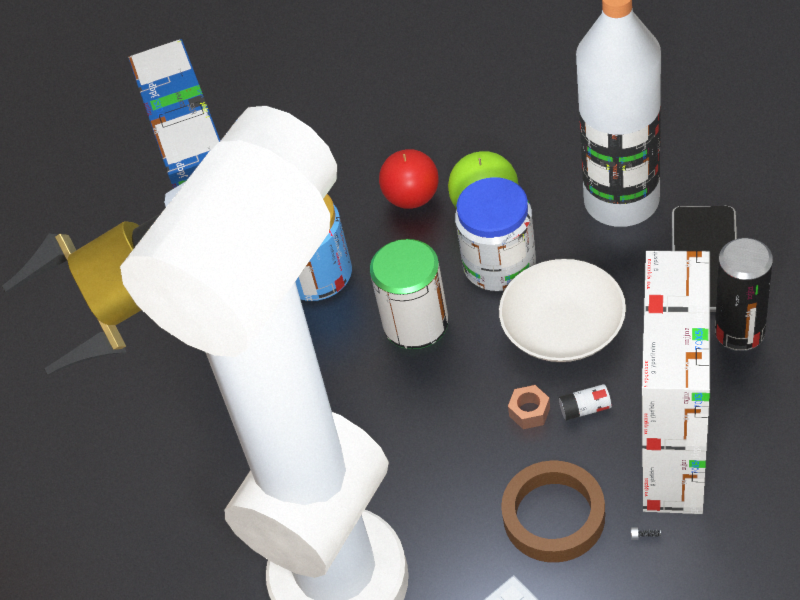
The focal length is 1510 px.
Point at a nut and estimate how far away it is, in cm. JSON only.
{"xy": [525, 398], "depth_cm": 160.4}
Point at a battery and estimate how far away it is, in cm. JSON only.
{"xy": [585, 402], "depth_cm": 157.4}
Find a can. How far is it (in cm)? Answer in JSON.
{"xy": [409, 293], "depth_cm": 158.8}
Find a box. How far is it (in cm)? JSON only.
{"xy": [675, 381], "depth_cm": 133.6}
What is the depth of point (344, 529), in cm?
133.5
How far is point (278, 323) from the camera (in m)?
1.11
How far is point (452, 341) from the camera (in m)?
1.67
